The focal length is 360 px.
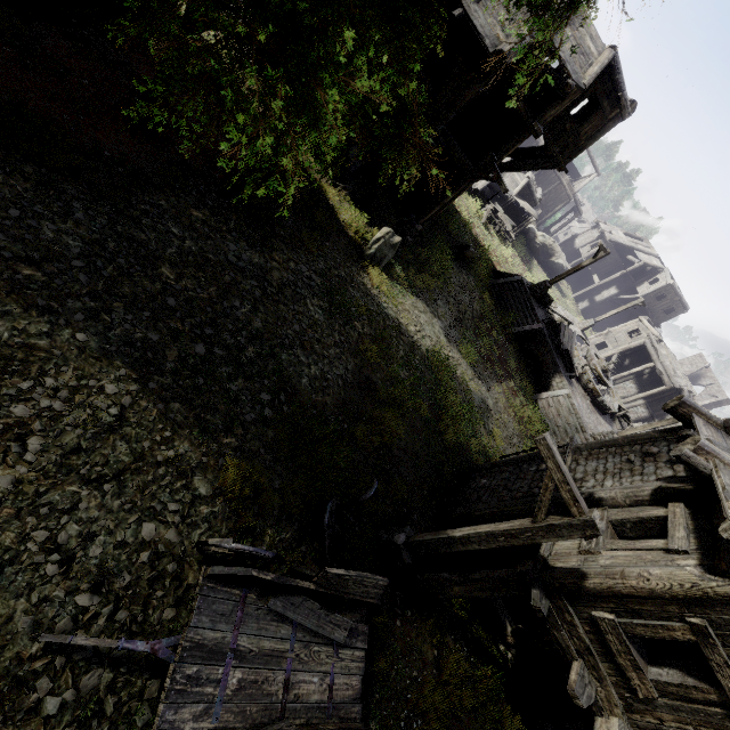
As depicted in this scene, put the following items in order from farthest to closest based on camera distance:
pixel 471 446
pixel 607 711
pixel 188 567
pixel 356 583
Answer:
pixel 471 446 → pixel 607 711 → pixel 356 583 → pixel 188 567

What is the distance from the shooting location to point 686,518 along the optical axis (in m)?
6.12

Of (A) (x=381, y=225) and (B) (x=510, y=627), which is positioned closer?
(B) (x=510, y=627)

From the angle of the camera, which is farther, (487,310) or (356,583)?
(487,310)

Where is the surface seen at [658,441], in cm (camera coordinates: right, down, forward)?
(704, 185, 875)

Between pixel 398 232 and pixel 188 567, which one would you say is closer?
pixel 188 567

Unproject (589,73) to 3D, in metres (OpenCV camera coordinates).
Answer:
(8.05, -10.47, 13.11)

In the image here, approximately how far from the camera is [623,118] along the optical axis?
14.8 meters

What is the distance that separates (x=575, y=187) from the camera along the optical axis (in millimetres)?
43438

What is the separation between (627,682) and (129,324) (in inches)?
398

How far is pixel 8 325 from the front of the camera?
16.4 ft

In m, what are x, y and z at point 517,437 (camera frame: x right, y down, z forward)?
(7.20, 3.42, 17.25)

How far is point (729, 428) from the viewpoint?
7.93 metres

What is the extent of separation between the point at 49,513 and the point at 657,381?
4259 cm

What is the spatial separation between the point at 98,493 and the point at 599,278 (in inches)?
2036

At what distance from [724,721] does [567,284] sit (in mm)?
48125

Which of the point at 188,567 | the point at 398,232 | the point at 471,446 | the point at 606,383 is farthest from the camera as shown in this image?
the point at 606,383

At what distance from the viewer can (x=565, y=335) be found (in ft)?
76.0

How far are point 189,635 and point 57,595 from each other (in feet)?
5.12

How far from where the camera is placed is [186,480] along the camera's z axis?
5656 millimetres

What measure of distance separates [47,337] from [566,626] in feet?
30.9

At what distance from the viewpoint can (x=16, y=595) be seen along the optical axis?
154 inches

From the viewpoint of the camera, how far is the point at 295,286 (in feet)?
32.7
